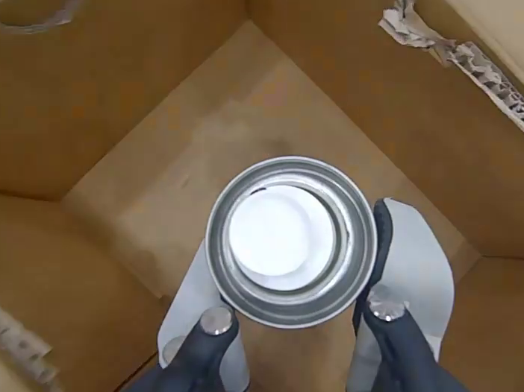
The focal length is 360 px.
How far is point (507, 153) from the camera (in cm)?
19.1
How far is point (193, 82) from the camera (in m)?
0.304
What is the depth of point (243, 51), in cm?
30.8
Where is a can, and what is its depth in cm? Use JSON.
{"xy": [291, 230], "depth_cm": 8.2}
